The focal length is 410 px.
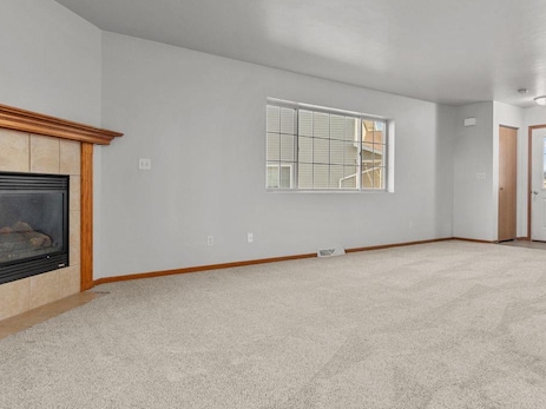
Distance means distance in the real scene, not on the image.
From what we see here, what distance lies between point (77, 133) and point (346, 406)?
3.17m

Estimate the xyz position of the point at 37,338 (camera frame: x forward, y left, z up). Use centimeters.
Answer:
(271, 147, -85)

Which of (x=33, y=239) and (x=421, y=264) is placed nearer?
(x=33, y=239)

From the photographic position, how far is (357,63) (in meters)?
4.92

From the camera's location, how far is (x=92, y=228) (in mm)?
4082

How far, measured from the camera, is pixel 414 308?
316 centimetres

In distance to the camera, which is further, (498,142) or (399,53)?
(498,142)

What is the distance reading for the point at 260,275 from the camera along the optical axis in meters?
4.51

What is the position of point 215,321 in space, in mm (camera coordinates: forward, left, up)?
(2971, 405, -834)

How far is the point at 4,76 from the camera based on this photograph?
313cm

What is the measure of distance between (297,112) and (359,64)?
1.08 meters

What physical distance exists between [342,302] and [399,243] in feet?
12.0

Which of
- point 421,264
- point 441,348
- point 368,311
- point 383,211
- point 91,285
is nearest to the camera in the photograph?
point 441,348

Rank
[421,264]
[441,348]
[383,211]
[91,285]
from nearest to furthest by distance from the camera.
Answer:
1. [441,348]
2. [91,285]
3. [421,264]
4. [383,211]

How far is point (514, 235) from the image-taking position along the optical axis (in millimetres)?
7353

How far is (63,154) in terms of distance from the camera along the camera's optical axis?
3.72m

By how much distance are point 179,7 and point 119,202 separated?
1.97 metres

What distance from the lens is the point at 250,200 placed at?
5097mm

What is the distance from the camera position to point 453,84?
19.0ft

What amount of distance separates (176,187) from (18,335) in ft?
7.06

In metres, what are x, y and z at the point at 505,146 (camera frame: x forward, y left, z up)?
(7.10, -4.23, 1.05)

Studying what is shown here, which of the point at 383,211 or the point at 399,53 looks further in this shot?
the point at 383,211

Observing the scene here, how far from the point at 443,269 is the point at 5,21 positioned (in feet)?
15.5
